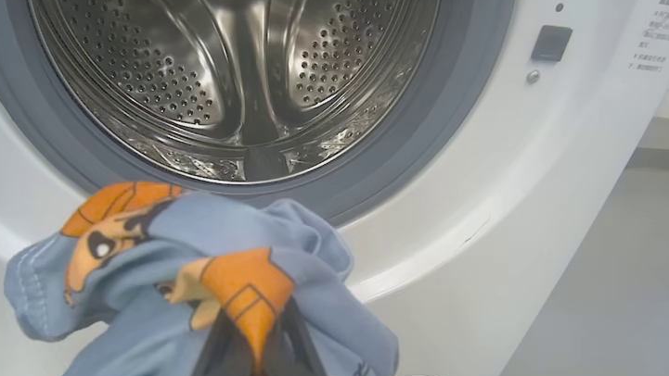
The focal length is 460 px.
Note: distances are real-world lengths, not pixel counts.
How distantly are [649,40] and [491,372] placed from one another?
34.7cm

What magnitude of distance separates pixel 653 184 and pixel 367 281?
1128 mm

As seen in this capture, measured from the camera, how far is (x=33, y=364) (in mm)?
347

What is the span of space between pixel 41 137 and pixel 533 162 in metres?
0.337

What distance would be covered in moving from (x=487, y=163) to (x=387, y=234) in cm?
9.1

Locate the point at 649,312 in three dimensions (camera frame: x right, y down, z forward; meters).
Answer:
(0.517, 0.207, 0.806)

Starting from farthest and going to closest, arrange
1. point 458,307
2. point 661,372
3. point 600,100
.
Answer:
point 661,372, point 458,307, point 600,100

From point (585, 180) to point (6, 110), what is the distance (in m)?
0.402

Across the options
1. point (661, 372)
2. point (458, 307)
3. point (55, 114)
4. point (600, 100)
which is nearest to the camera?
point (55, 114)

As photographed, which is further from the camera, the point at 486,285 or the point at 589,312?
the point at 589,312

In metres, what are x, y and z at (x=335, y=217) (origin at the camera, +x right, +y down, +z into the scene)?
(0.000, 0.023, 0.357)

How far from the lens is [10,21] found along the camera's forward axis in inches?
9.10

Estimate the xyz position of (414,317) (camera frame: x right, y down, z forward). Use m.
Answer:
(0.071, 0.117, 0.418)

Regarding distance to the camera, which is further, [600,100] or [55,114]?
[600,100]

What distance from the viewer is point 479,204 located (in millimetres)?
372

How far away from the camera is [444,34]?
312 millimetres

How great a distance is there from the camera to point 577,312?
0.776 meters

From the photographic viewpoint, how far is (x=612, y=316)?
2.567 feet

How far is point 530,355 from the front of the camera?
68.0cm

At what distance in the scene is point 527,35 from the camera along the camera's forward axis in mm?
312

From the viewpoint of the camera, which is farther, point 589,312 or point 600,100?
point 589,312

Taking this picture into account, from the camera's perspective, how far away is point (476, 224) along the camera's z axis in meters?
0.376
